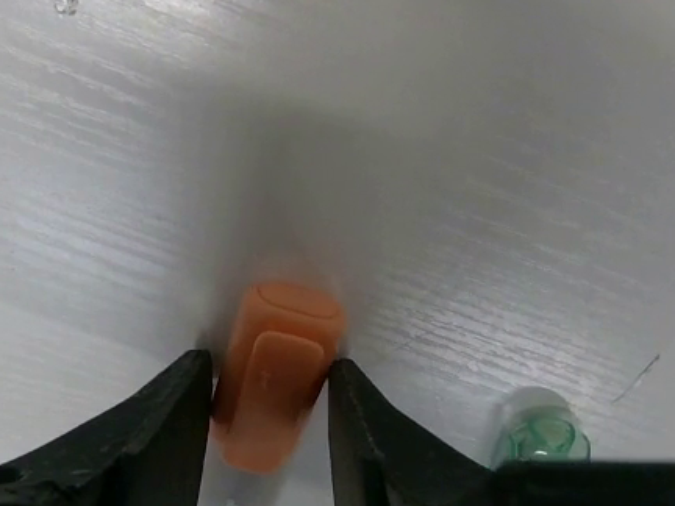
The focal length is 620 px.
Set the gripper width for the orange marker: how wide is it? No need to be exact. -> 0.02m
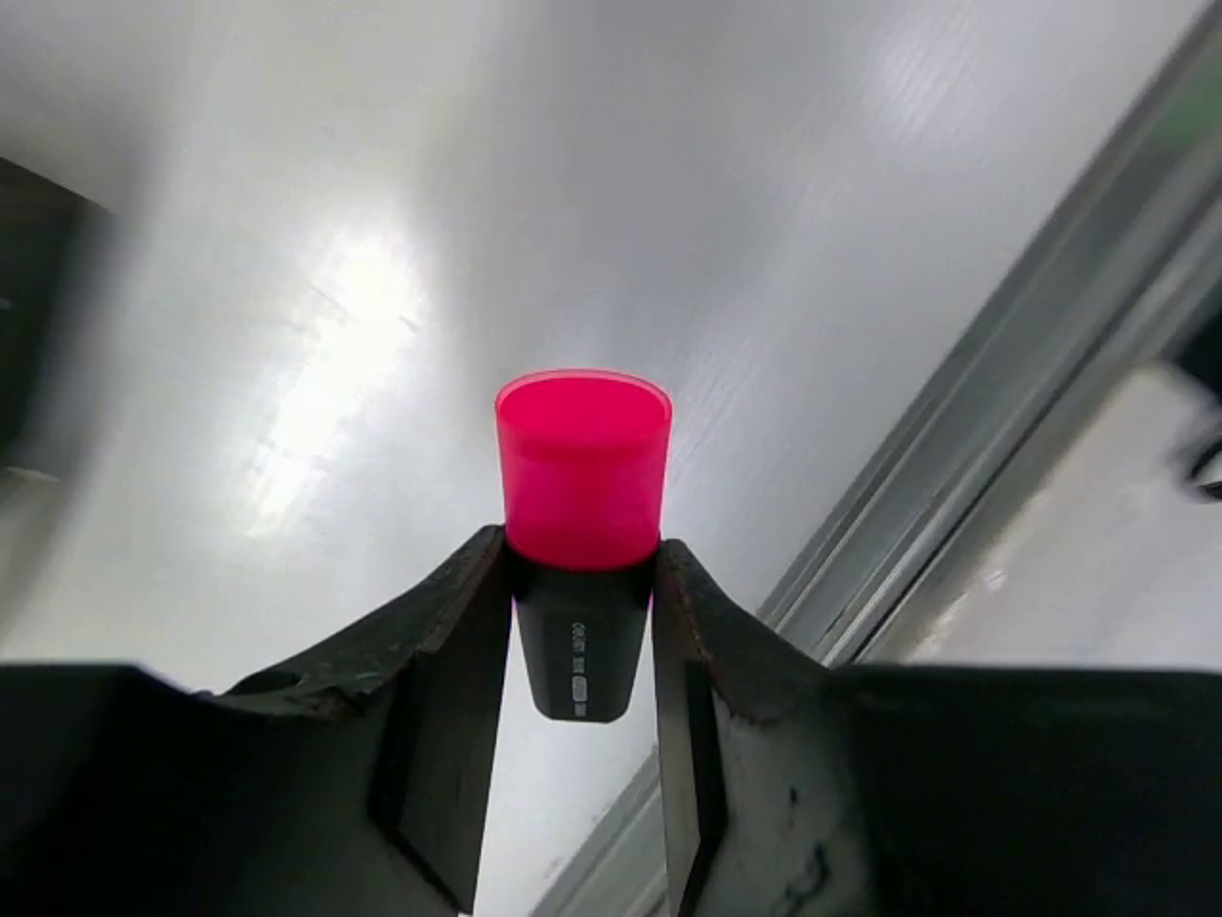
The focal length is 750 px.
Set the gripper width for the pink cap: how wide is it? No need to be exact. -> 0.03m
